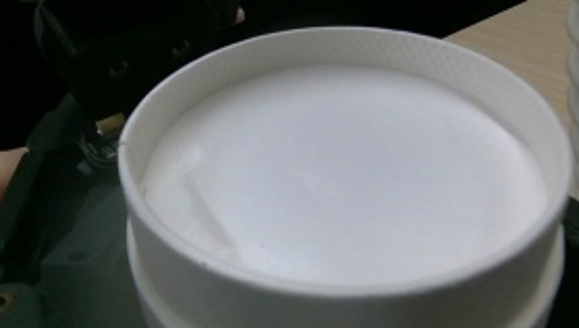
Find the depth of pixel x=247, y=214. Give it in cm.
about 6.5 cm
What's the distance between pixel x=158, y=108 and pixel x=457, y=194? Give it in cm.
about 4.9 cm
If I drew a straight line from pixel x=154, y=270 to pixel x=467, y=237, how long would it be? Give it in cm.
about 4.2 cm
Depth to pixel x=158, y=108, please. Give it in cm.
about 7.4 cm
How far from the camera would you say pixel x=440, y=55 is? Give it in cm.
about 8.3 cm
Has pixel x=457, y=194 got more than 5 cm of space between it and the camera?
yep
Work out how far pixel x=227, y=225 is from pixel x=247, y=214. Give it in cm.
about 0.3 cm
